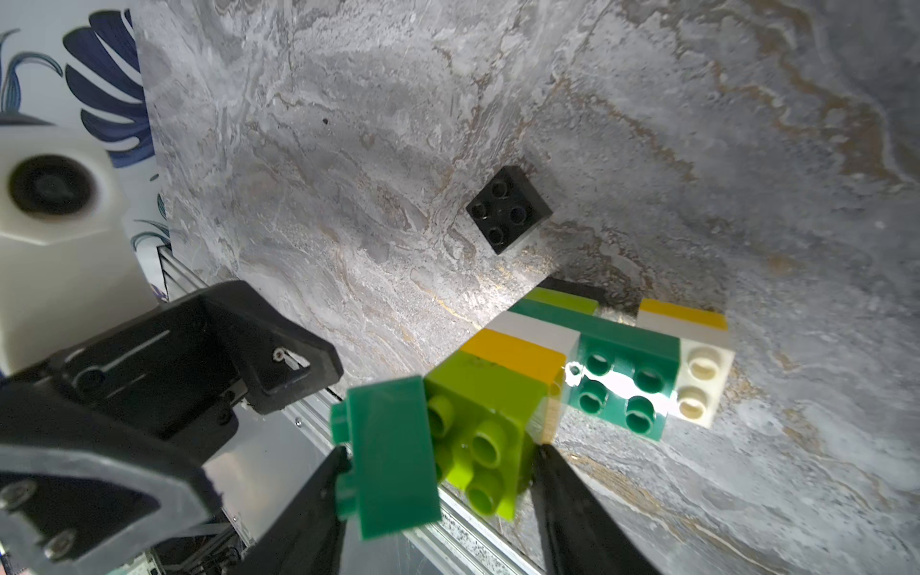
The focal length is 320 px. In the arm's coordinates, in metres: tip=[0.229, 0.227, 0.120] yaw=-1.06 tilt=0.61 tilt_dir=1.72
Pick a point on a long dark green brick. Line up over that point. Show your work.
Long dark green brick: at (388, 458)
Spot straight below the gripper: (448, 464)
Gap right in the image ≈ -0.004 m
Gap up in the image ≈ 0.015 m
Image right, in the arm's axes = (cos(yaw), sin(yaw)) = (cos(-1.06), sin(-1.06)) = (0.489, -0.872)
Image up, in the arm's axes = (-sin(yaw), cos(yaw)) = (0.872, 0.489)
Move = gap right × image right + gap up × image up = -0.004 × (0.489, -0.872) + 0.015 × (0.872, 0.489) = (0.011, 0.011) m
Target = tip + move = (0.229, 0.227) + (0.011, 0.011) = (0.240, 0.238) m
Length of the move = √(0.011² + 0.011²) = 0.016 m
Lined up already (within 0.02 m)? 0.016 < 0.02, so yes
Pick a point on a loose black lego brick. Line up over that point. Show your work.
Loose black lego brick: at (507, 208)
Spot straight below the gripper: (448, 464)
Gap right in the image ≈ -0.026 m, ignoring height (the point only appears right of the landing spot because of the viewpoint)
Gap up in the image ≈ 0.065 m
Image right, in the arm's axes = (cos(yaw), sin(yaw)) = (cos(-1.06), sin(-1.06)) = (0.489, -0.872)
Image up, in the arm's axes = (-sin(yaw), cos(yaw)) = (0.872, 0.489)
Move = gap right × image right + gap up × image up = -0.026 × (0.489, -0.872) + 0.065 × (0.872, 0.489) = (0.044, 0.054) m
Target = tip + move = (0.229, 0.227) + (0.044, 0.054) = (0.273, 0.281) m
Length of the move = √(0.044² + 0.054²) = 0.070 m
Lined up already (within 0.02 m)? 0.070 ≥ 0.02, so no
